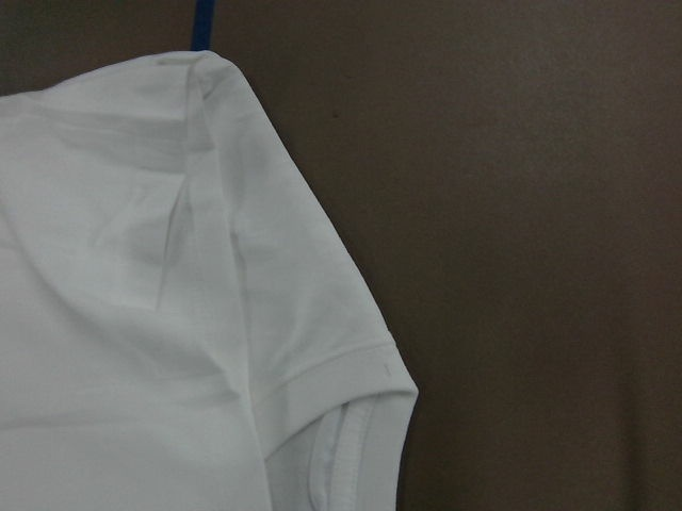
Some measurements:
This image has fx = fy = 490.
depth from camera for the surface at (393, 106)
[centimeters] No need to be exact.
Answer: 24 cm.
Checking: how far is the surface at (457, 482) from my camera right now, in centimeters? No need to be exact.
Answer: 21 cm.
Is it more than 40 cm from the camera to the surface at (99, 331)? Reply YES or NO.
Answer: NO.
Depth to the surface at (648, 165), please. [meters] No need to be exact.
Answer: 0.22 m.
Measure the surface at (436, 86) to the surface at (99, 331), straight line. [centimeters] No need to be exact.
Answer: 20 cm.
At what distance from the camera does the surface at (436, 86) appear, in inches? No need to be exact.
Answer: 9 in.
